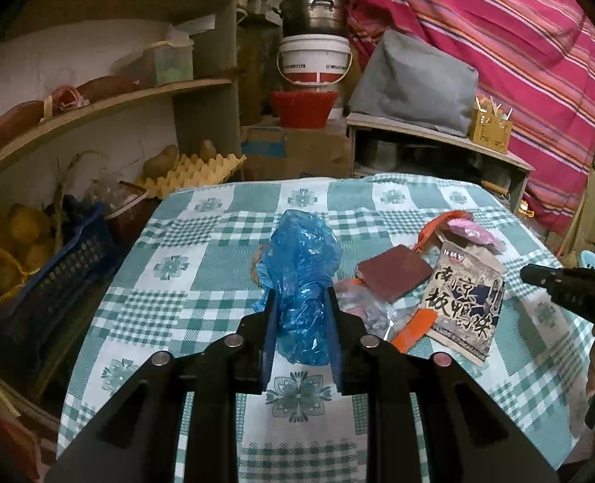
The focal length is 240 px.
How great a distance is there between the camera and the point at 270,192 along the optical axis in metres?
0.398

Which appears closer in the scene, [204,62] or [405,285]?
[405,285]

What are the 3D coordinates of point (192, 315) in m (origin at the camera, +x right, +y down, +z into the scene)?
(-0.102, 0.073, 0.213)

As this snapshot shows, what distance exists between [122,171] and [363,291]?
0.694 meters

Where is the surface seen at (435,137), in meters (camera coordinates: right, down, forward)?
(0.450, -0.340, 0.641)

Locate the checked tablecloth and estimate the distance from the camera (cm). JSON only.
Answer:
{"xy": [207, 238], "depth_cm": 31.0}

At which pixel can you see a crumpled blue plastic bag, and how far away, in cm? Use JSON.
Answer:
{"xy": [301, 285], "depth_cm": 12.1}

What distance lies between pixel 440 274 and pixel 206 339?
231 mm

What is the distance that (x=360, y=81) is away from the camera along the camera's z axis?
2.592 ft

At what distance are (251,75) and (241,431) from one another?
38.47 inches

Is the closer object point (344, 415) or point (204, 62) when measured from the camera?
point (344, 415)

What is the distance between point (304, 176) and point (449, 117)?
1.913ft

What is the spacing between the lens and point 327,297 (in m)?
0.112

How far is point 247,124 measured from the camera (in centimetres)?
75.3

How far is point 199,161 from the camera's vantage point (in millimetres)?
696

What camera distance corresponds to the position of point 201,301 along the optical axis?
0.227 m

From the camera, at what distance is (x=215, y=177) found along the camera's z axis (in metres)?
0.600

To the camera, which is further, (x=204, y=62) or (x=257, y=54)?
(x=257, y=54)

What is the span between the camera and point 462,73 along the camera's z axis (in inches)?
21.30
